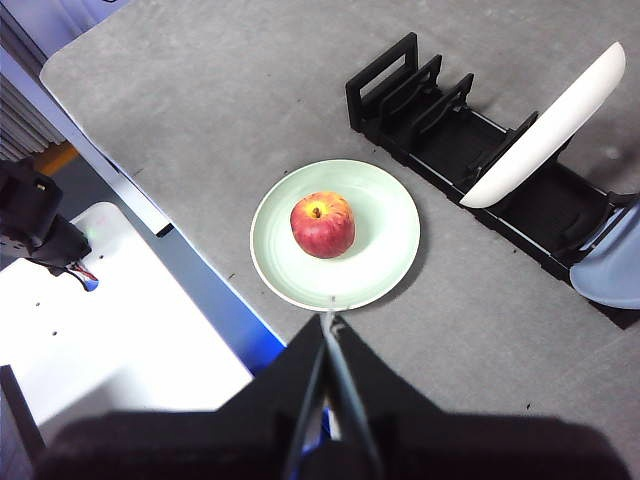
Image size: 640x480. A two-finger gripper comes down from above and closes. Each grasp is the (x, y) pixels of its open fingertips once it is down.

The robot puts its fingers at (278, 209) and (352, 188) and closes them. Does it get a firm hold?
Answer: No

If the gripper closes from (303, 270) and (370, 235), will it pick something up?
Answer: No

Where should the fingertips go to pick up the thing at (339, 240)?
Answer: [[285, 238], [361, 217]]

